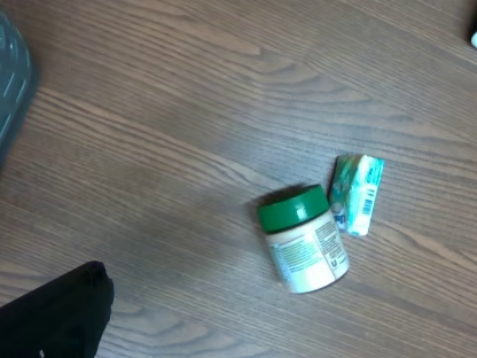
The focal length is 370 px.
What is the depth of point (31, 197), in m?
0.345
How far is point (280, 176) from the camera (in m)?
0.390
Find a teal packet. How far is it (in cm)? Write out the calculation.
Pixel: (358, 168)
Edge pixels: (344, 230), (362, 155)
Span in the image = √((362 − 344)² + (230 − 155)²) = 77 px
Real span ≈ 7.3 cm
Distance from the camera = focal length × real span / span in the image = 370 × 7.3 / 77 = 35.1 cm
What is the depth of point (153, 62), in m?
0.375
